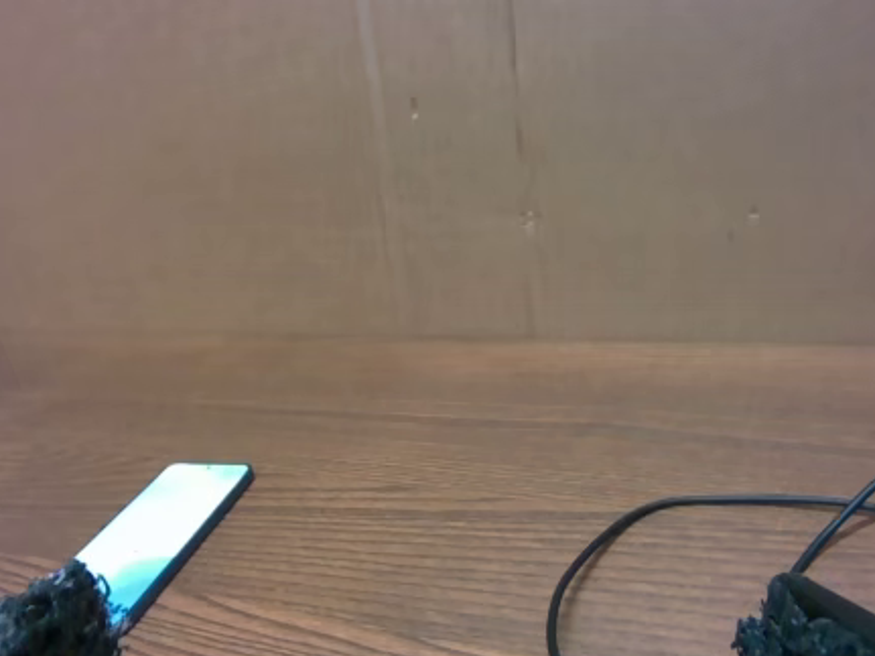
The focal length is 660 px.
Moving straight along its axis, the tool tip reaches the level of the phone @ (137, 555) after 25.0 centimeters.
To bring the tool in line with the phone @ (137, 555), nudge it left.
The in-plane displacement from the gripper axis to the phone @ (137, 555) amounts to 19.4 centimeters to the left and 20.8 centimeters down.
